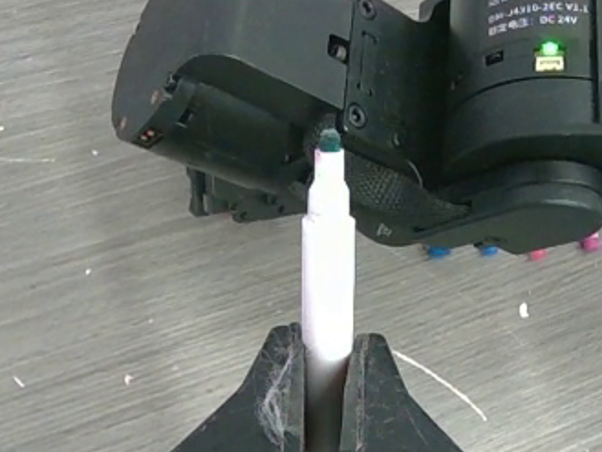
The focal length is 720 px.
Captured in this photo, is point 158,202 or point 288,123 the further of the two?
point 158,202

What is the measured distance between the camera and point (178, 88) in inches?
7.83

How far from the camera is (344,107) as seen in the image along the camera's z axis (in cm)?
20.2

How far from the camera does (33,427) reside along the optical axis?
1.240ft

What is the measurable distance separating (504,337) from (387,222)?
0.23m

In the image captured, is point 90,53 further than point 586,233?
Yes

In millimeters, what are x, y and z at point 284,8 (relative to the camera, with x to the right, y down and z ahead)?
(-4, -59, 199)

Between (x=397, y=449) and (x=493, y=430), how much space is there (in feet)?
1.16

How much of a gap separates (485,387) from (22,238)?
11.04 inches

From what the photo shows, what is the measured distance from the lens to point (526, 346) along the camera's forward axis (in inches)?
16.82

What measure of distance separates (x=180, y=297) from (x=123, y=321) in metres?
0.03

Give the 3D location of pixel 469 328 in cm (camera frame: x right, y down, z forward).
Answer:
(10.2, 6.2, 42.6)

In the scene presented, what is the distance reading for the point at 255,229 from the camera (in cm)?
42.9

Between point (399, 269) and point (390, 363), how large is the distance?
317 millimetres

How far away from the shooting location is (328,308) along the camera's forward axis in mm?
122

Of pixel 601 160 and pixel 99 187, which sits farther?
pixel 99 187

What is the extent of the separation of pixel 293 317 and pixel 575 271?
183mm

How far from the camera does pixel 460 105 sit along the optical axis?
0.20 m

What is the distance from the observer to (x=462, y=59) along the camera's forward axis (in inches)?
7.92

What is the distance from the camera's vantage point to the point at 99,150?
43.2cm

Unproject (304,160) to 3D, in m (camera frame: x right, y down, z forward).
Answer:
(0.001, -0.020, 0.224)

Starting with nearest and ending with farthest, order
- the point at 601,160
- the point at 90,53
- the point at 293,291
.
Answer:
1. the point at 601,160
2. the point at 293,291
3. the point at 90,53

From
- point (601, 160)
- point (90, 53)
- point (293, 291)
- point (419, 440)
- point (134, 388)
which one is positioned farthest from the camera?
point (90, 53)
